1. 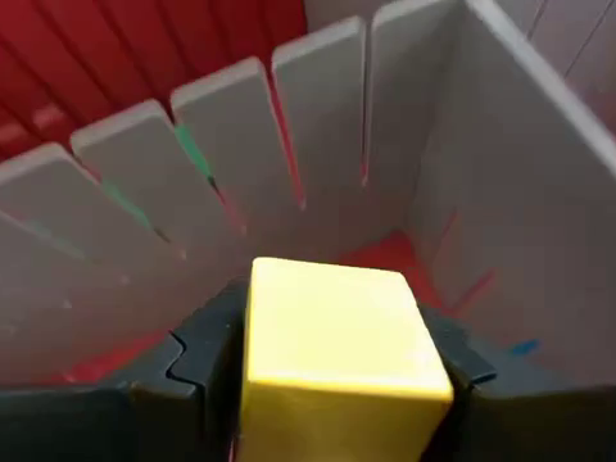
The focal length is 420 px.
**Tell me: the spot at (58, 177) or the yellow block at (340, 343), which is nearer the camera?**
The yellow block at (340, 343)

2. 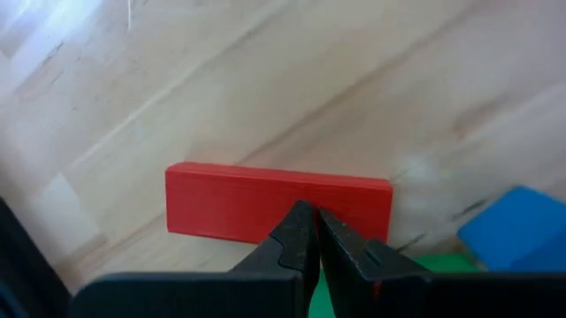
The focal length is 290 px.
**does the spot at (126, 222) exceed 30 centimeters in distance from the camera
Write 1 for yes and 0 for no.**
0

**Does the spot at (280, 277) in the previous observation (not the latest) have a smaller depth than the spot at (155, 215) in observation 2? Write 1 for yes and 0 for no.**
1

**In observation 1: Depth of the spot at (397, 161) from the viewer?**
20.7 centimeters

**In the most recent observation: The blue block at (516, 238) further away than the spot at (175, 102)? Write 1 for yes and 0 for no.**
0

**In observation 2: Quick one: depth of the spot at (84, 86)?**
13.0 centimeters

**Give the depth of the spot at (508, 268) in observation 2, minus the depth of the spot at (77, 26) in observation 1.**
-17.3 centimeters

